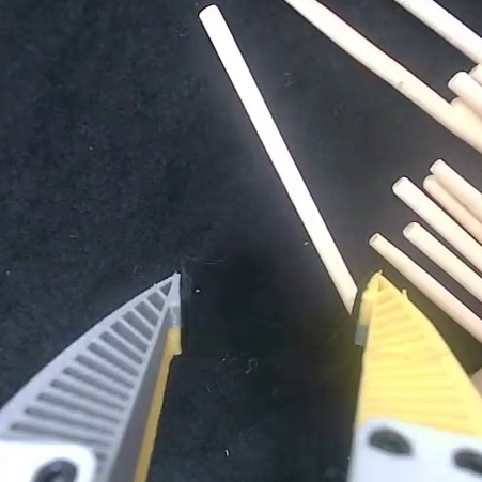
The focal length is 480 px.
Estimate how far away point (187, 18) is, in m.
0.140
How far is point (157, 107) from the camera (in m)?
0.142
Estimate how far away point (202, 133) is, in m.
0.143
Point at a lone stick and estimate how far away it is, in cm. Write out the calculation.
Pixel: (276, 156)
Opposite edges: (206, 7), (353, 302)
Size in the image = sqrt((353 - 206)^2 + (302 - 7)^2) = 330 px
Real size ≈ 9.8 cm
Distance = focal length * real size / size in the image = 480 * 9.8 / 330 = 14.3 cm
